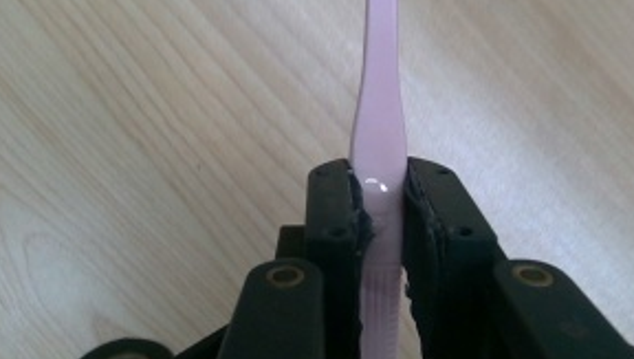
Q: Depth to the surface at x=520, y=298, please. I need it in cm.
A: That's 6.6 cm.
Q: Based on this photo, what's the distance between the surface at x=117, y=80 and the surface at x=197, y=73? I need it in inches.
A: Around 1.3 in, point to point.
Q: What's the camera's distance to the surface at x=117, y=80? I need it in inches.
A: I'd estimate 7.9 in.
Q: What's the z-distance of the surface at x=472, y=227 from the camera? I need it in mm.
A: 78 mm or so.
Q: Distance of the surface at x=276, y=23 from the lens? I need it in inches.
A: 7.7 in or so.
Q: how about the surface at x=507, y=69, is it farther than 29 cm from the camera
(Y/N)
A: N.
